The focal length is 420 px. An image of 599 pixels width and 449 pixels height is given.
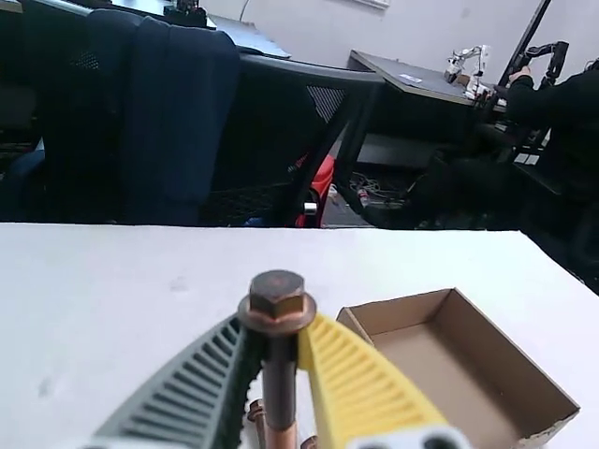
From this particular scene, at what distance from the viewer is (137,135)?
47.4 cm

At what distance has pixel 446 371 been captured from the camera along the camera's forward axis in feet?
1.334

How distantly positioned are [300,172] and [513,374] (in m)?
0.510

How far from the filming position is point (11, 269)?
38.2cm

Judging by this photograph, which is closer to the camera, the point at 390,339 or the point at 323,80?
the point at 390,339

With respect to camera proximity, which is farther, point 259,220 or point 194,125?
point 259,220

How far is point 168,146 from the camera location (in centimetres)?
48.4

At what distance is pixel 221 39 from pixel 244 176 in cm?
27.0

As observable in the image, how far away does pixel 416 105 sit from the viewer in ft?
8.105

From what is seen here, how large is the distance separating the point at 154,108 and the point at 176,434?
446 millimetres

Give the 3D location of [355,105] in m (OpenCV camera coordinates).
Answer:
(0.090, -0.199, 0.694)

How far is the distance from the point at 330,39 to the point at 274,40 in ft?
0.969

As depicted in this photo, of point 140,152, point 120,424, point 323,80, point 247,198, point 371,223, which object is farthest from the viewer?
point 371,223

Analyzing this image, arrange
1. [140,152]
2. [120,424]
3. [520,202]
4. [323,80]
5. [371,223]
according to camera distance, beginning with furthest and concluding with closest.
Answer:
[371,223] → [520,202] → [323,80] → [140,152] → [120,424]

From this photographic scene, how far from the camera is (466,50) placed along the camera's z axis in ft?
7.421

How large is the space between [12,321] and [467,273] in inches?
20.31

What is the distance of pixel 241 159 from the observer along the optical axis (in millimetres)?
681

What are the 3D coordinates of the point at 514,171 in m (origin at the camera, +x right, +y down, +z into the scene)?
(0.880, -0.225, 1.748)

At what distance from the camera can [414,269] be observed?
0.550 meters

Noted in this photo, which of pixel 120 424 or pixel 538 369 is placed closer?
pixel 120 424

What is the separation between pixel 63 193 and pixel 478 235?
25.58 inches

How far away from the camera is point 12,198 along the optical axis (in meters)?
0.666

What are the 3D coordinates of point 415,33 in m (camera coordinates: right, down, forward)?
(0.612, -1.033, 2.270)
